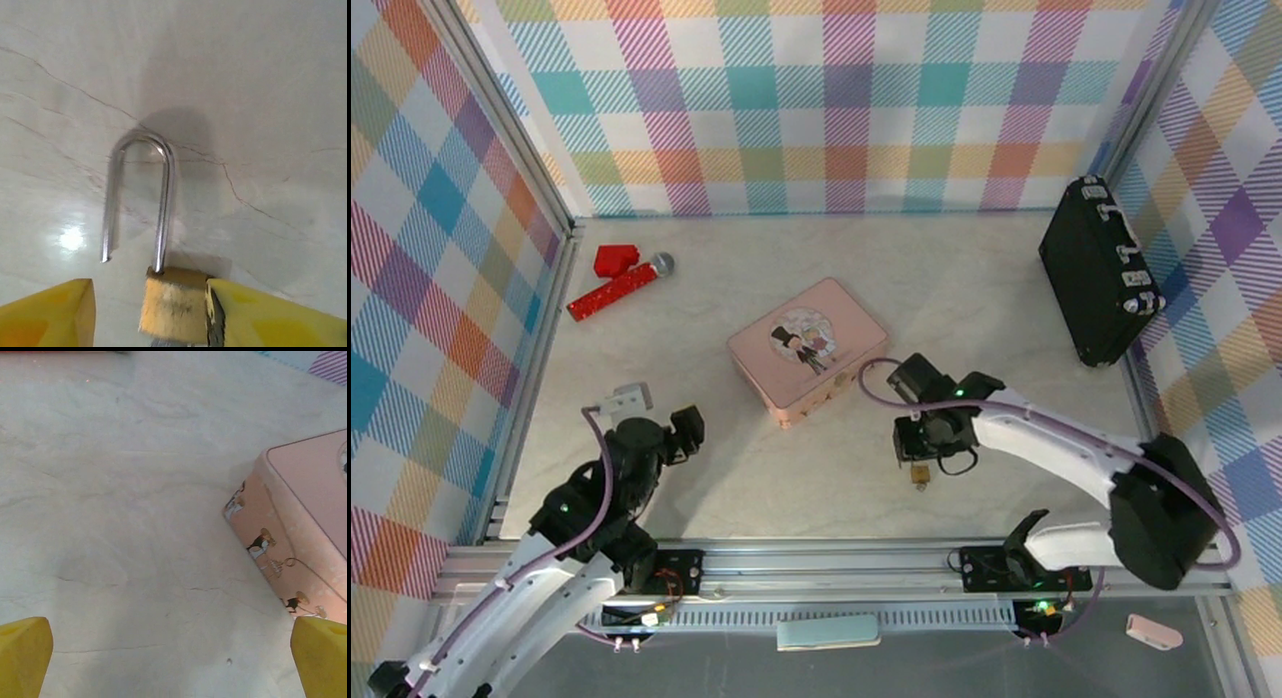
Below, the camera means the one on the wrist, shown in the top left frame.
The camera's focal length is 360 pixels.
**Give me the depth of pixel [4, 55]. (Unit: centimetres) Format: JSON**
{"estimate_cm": 12.4}

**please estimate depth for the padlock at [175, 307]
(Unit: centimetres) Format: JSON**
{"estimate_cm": 13.6}

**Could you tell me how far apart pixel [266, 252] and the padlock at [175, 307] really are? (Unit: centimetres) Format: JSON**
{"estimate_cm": 4.1}

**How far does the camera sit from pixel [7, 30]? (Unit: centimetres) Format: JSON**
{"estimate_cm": 12.1}

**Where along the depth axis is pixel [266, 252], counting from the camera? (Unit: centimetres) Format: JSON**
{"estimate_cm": 14.3}

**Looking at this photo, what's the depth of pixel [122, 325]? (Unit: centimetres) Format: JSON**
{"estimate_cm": 15.6}

